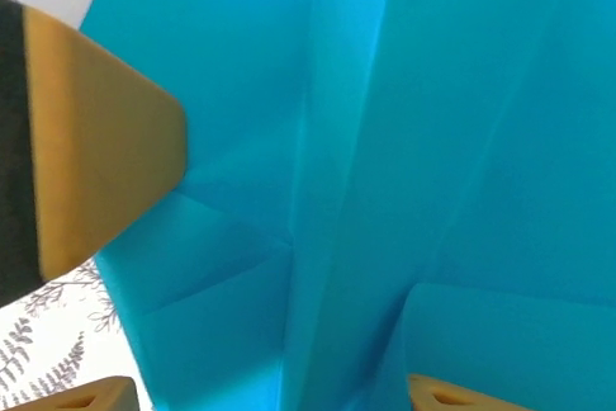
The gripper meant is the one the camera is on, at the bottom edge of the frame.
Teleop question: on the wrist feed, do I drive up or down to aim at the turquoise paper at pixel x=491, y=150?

up

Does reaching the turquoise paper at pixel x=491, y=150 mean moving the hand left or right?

right

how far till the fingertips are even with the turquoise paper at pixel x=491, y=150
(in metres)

~0.026 meters

